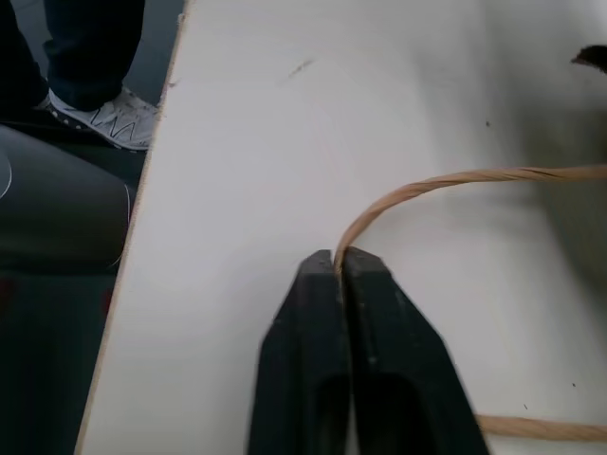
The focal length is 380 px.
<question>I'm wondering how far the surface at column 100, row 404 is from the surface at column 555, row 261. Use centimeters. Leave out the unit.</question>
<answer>13.8</answer>
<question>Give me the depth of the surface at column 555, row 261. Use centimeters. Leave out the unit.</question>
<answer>12.0</answer>
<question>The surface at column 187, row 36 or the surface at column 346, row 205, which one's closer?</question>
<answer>surface at column 346, row 205</answer>
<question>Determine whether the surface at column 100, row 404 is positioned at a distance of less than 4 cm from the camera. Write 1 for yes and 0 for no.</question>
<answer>0</answer>
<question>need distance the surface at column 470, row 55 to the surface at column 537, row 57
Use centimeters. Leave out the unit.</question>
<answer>3.4</answer>
